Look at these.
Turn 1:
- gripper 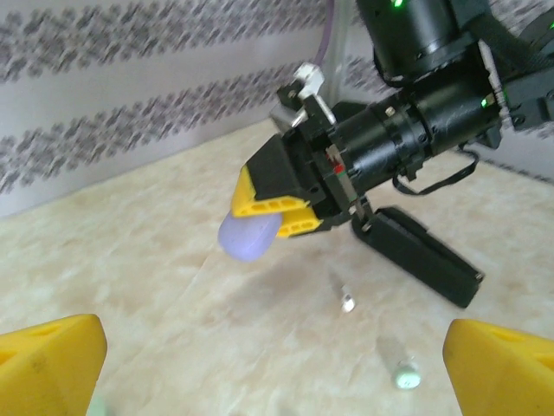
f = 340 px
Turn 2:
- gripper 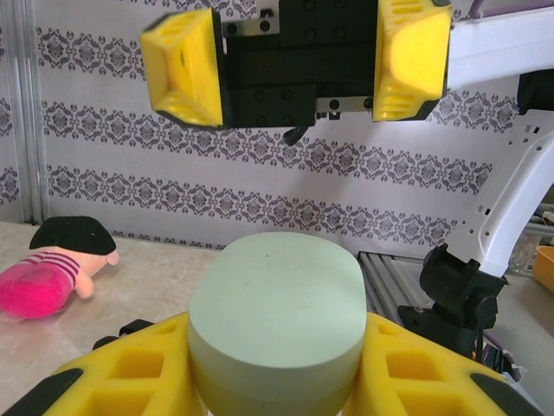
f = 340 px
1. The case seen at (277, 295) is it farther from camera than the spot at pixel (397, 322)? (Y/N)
N
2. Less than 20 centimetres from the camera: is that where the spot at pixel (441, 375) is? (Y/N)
Y
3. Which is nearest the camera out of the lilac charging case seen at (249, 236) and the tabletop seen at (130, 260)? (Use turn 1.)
The lilac charging case
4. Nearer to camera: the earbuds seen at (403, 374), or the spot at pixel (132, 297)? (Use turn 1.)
The earbuds seen at (403, 374)
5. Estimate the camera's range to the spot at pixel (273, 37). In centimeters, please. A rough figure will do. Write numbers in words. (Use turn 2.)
Nineteen centimetres
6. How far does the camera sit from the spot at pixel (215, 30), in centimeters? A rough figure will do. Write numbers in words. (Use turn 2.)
Eighteen centimetres
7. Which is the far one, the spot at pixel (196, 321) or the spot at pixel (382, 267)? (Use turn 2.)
The spot at pixel (382, 267)
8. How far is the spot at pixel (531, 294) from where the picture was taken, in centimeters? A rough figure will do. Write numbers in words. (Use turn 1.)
Thirty-six centimetres
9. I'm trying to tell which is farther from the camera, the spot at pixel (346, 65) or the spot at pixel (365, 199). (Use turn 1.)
The spot at pixel (346, 65)
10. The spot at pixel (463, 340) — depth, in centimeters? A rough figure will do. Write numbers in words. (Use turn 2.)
Forty-four centimetres
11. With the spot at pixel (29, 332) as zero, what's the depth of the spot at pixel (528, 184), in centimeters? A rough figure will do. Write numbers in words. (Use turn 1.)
Forty-six centimetres
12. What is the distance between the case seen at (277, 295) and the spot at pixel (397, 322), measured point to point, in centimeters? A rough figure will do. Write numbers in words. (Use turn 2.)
Fifty-three centimetres
